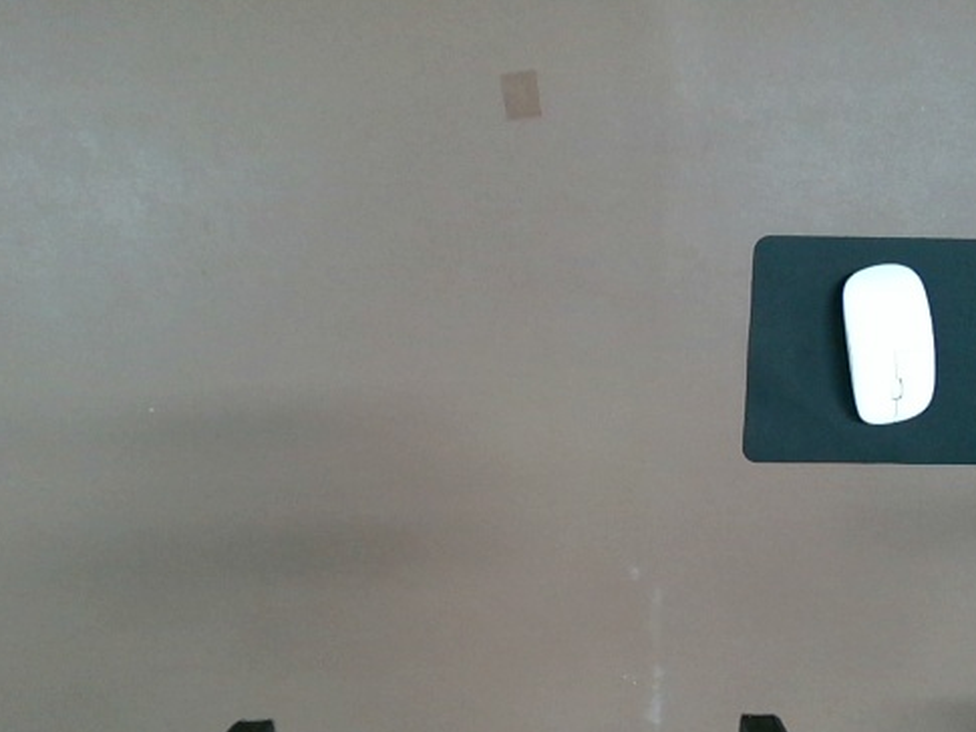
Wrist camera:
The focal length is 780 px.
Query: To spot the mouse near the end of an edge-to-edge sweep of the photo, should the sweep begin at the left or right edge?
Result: Left.
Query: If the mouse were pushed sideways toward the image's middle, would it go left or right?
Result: Left.
